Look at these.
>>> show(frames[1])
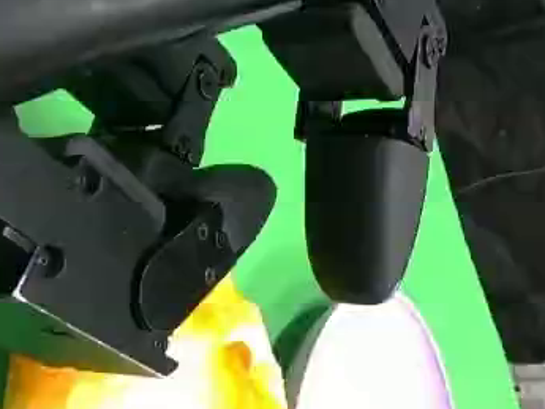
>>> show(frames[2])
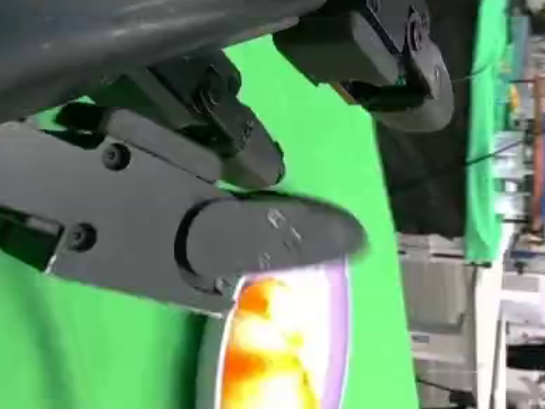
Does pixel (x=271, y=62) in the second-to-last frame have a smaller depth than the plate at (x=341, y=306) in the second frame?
Yes
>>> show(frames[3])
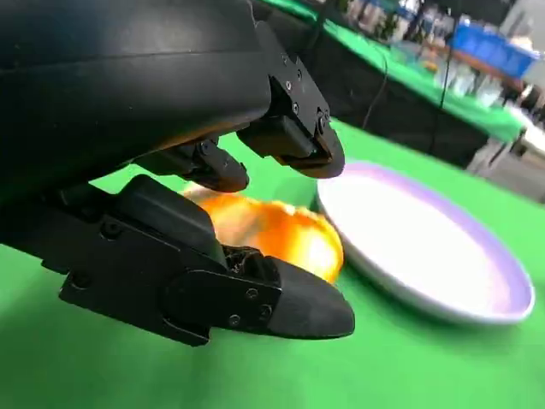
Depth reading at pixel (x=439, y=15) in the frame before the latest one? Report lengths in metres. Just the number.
0.884
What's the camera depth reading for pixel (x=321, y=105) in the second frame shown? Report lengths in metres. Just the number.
0.454
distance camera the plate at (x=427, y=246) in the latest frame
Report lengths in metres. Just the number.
0.310
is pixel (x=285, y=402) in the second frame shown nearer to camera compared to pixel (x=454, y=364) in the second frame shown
Yes
